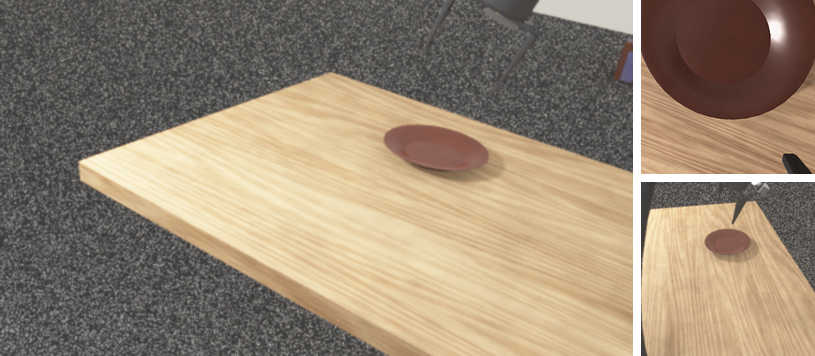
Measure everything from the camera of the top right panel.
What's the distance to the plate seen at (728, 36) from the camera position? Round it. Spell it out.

Nineteen centimetres

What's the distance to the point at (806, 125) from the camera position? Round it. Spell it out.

Twenty-three centimetres

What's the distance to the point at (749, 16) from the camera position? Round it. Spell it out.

Eighteen centimetres

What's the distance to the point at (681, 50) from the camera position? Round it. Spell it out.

Twenty-one centimetres

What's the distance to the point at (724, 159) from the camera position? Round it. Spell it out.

Twenty-eight centimetres

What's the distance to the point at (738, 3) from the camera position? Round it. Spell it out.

Eighteen centimetres

